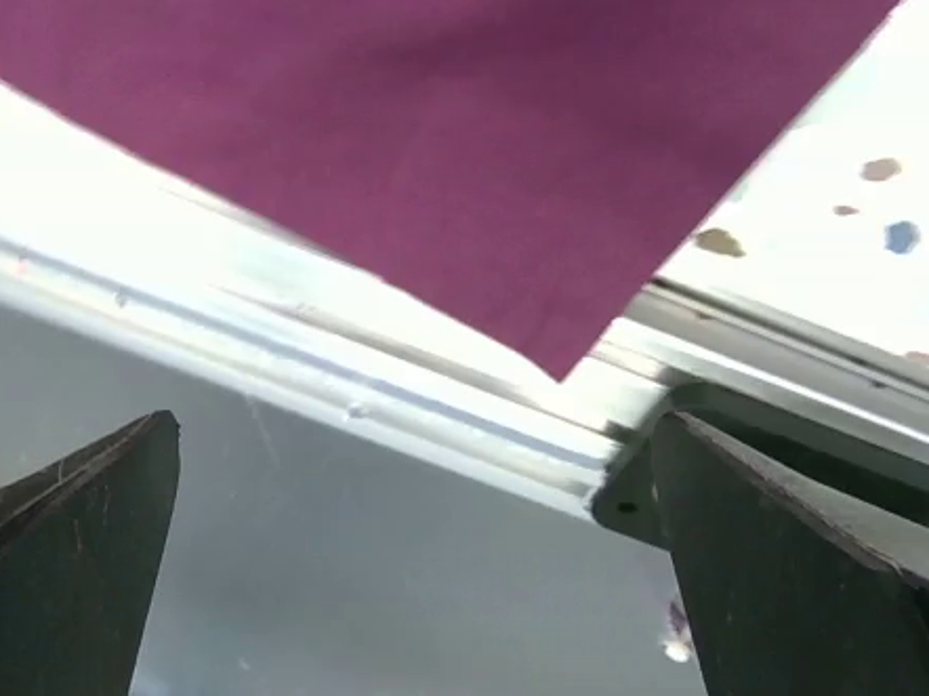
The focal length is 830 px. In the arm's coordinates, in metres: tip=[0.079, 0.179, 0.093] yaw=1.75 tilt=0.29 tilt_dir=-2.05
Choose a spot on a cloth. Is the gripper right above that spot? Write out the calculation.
Cloth: pixel (478, 49)
Going straight down, the gripper lands at: (494, 192)
Error right in the picture ~ -0.005 m
Error up in the picture ~ 0.038 m
Picture right, in the arm's axes = (cos(yaw), sin(yaw)) = (cos(1.75), sin(1.75)) = (-0.178, 0.984)
Picture up, in the arm's axes = (-sin(yaw), cos(yaw)) = (-0.984, -0.178)
Move = error right * picture right + error up * picture up = -0.005 * (-0.178, 0.984) + 0.038 * (-0.984, -0.178) = (-0.037, -0.012) m
Target = tip + move = (0.079, 0.179) + (-0.037, -0.012) = (0.042, 0.167) m
Distance to move = sqrt((-0.037)**2 + (-0.012)**2) = 0.039 m
Lined up (within 0.02 m)? 0.039 >= 0.02, so no
